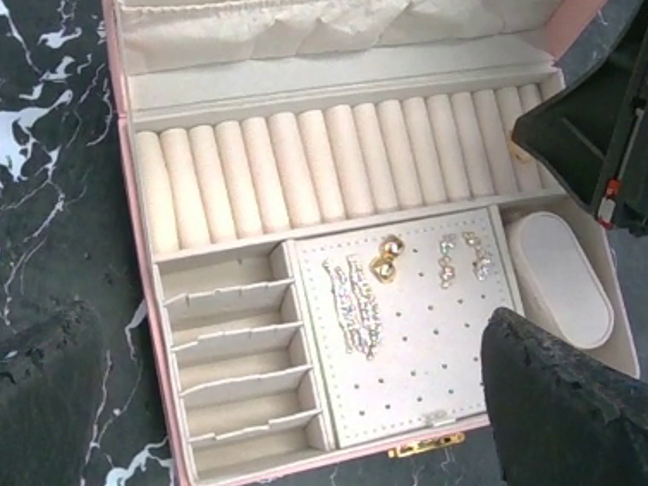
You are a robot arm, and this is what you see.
- Is the surface at [391, 481] in excess of 69 centimeters from the lens? Reply YES or NO.
- NO
- Check whether the surface at [179, 442] lies at a greater depth than the surface at [396, 473]. Reply YES or NO.
- NO
- What's the depth to the surface at [619, 52]?
- 28.7 centimeters
